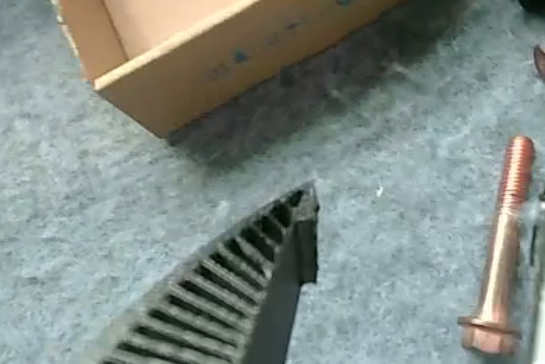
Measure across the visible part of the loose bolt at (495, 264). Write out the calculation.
True span ≈ 7.0 cm
Edge pixels: (486, 353), (507, 147)
Span in pixels = sqrt((507 - 486)^2 + (353 - 147)^2) = 207 px
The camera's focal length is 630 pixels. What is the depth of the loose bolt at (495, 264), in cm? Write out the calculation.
Depth = focal length * true span / span in pixels = 630 * 7.0 / 207 = 21.3 cm
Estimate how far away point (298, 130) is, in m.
0.25
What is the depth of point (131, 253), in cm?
24.2
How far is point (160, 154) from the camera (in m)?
0.26
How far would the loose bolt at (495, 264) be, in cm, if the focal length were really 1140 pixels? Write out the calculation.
Depth = focal length * true span / span in pixels = 1140 * 7.0 / 207 = 38.6 cm
